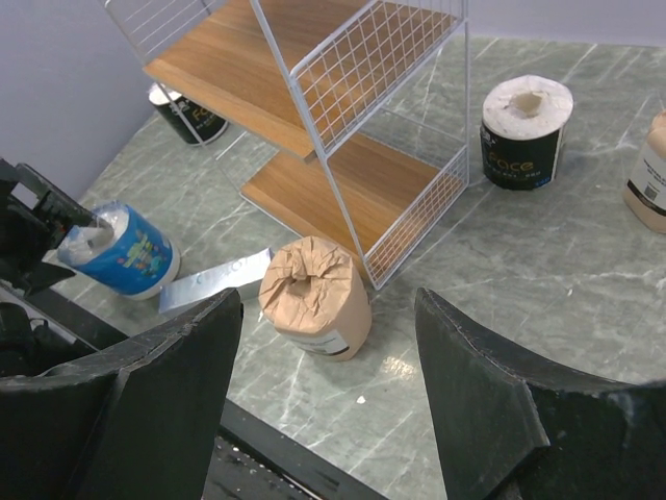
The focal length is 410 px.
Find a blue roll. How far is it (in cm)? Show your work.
Pixel: (135, 260)
Edge pixels: (104, 285), (142, 217)
Apparent size = √((142 - 104)² + (285 - 217)²) = 78 px
Actual size ≈ 10.5 cm
Distance = focal length × actual size / apparent size = 410 × 10.5 / 78 = 55.2 cm
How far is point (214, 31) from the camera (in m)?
0.463
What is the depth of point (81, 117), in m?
0.784
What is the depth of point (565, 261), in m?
0.476
